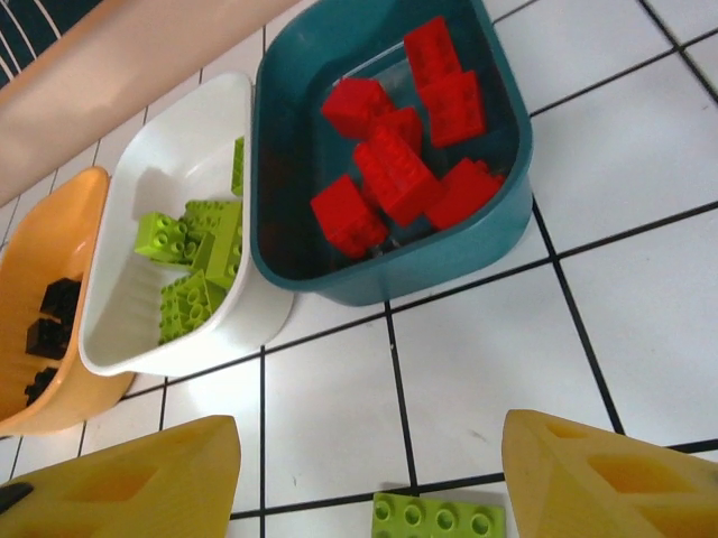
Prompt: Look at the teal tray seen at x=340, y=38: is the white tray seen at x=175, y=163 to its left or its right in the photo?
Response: left

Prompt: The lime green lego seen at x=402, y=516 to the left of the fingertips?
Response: no

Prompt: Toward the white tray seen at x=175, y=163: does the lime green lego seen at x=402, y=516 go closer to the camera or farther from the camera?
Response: farther

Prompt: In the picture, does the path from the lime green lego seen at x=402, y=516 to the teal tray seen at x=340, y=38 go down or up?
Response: up

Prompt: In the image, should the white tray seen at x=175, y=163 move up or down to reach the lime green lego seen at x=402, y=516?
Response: down

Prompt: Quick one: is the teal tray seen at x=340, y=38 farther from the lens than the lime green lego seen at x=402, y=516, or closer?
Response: farther

